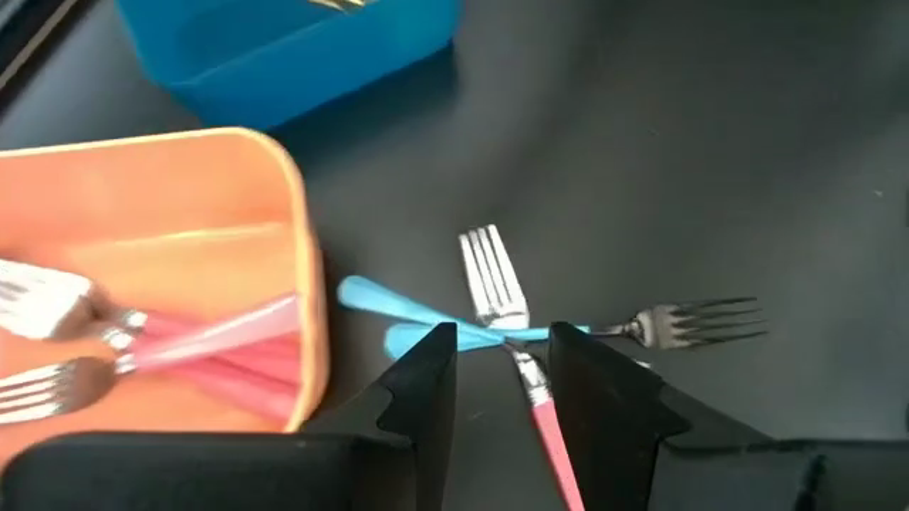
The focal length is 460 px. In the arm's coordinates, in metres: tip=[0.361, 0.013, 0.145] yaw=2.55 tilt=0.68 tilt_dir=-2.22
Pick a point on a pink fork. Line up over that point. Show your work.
Pink fork: pixel (500, 320)
Spot straight below the gripper: (465, 385)
Offset right in the image ≈ 0.020 m
Offset up in the image ≈ 0.035 m
Image right, in the arm's axes = (cos(yaw), sin(yaw)) = (cos(2.55), sin(2.55)) = (-0.830, 0.558)
Image up, in the arm's axes = (-sin(yaw), cos(yaw)) = (-0.558, -0.830)
Move = offset right × image right + offset up × image up = 0.020 × (-0.830, 0.558) + 0.035 × (-0.558, -0.830) = (-0.036, -0.018) m
Goal = tip + move = (0.361, 0.013) + (-0.036, -0.018) = (0.325, -0.005) m
Distance to move = √((-0.036)² + (-0.018)²) = 0.040 m
Already lined up (within 0.02 m)? 0.040 ≥ 0.02, so no
